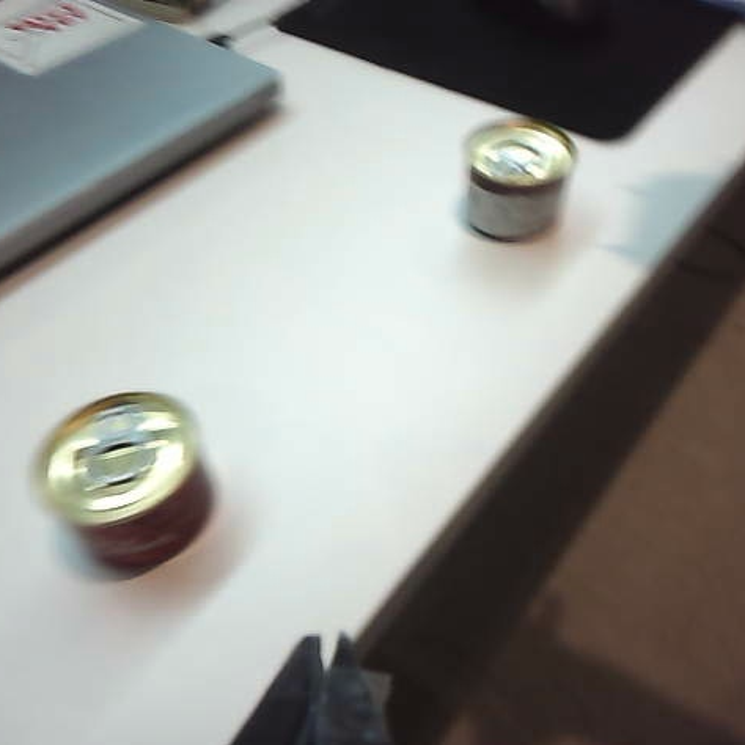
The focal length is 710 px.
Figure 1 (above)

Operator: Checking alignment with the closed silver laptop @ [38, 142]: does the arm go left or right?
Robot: Left
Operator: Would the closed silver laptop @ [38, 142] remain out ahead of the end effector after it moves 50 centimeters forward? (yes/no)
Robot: No
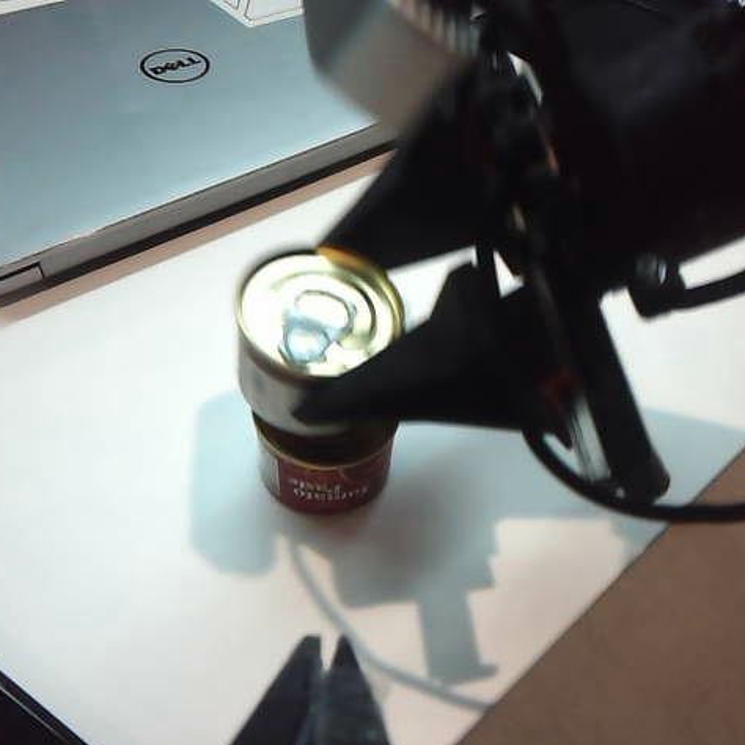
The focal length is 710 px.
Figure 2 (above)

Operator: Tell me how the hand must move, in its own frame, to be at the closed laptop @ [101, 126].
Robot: 14.7 centimeters left, then 1.3 centimeters up, then 32.4 centimeters forward
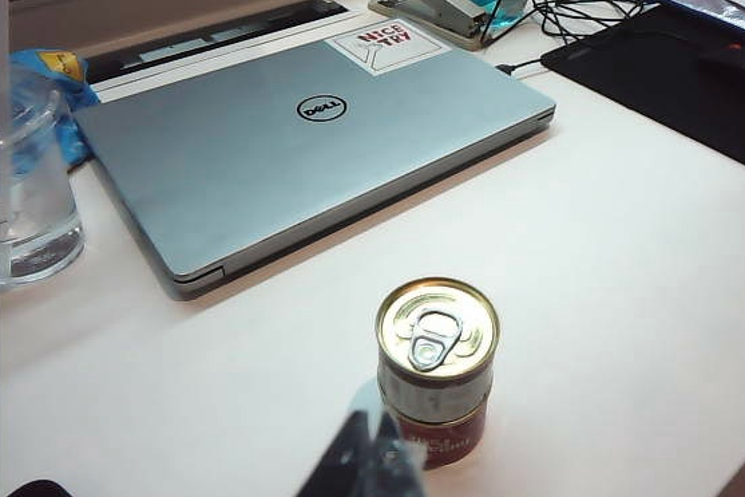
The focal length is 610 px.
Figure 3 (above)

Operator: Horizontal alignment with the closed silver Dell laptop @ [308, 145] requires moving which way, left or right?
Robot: Left
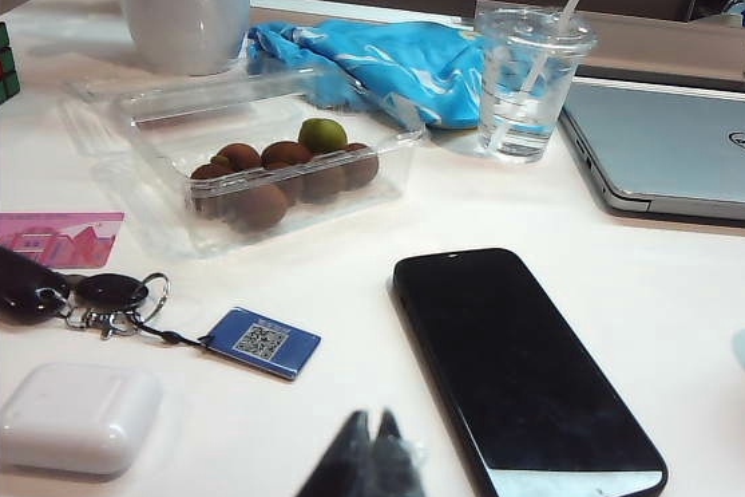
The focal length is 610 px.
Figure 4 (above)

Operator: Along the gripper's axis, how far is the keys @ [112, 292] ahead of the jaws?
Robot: 17.3 centimeters
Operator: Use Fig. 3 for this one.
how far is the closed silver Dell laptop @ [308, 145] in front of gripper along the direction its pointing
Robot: 34.0 centimeters
